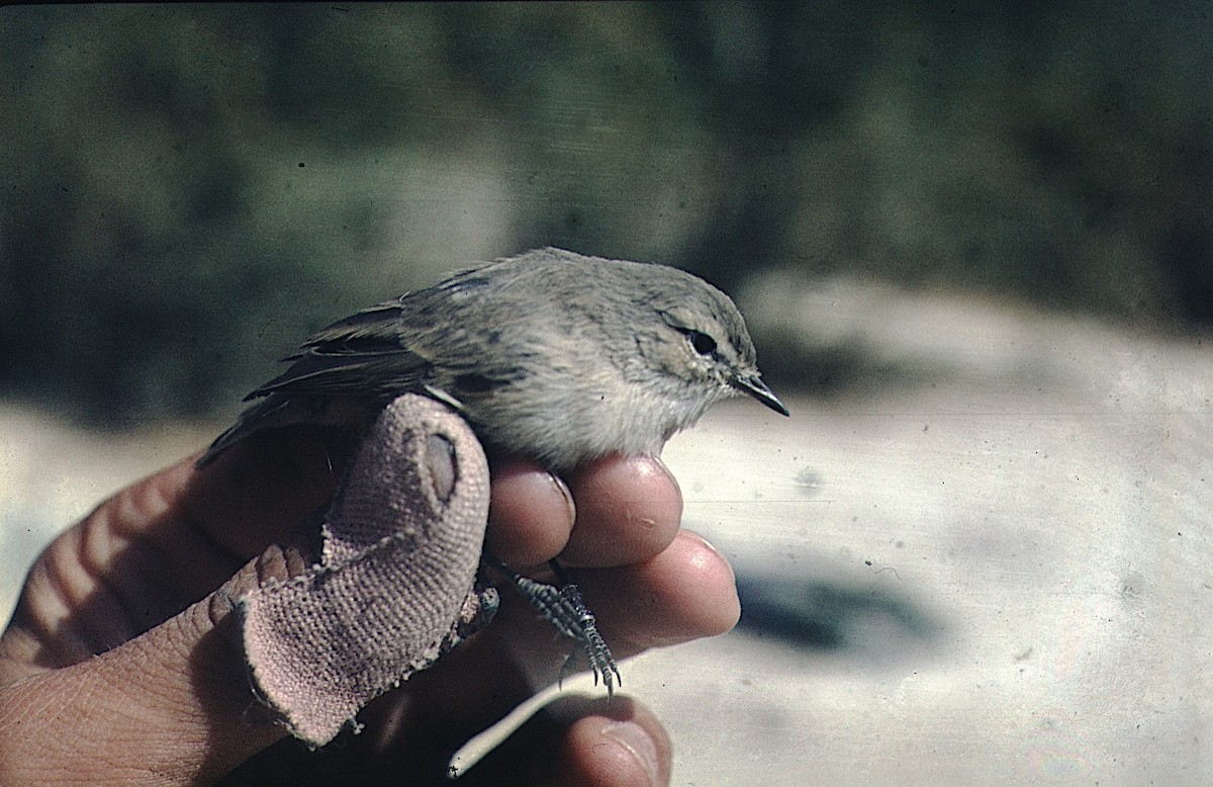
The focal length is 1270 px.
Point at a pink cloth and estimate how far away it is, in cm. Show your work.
Position in the image: (377, 574)
Endpoints: (290, 728), (465, 423)
Apparent size = √((465 − 290)² + (728 − 423)²) = 352 px
Real size ≈ 4.9 cm
Depth = focal length × real size ÷ apparent size = 1270 × 4.9 ÷ 352 = 17.7 cm
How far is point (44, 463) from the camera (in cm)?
28.6
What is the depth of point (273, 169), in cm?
28.5
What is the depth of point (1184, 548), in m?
0.282
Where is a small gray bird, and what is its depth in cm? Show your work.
Position in the image: (533, 374)
Endpoints: (251, 394), (756, 364)
Apparent size = √((756 − 251)² + (394 − 364)²) = 506 px
Real size ≈ 8.3 cm
Depth = focal length × real size ÷ apparent size = 1270 × 8.3 ÷ 506 = 20.8 cm
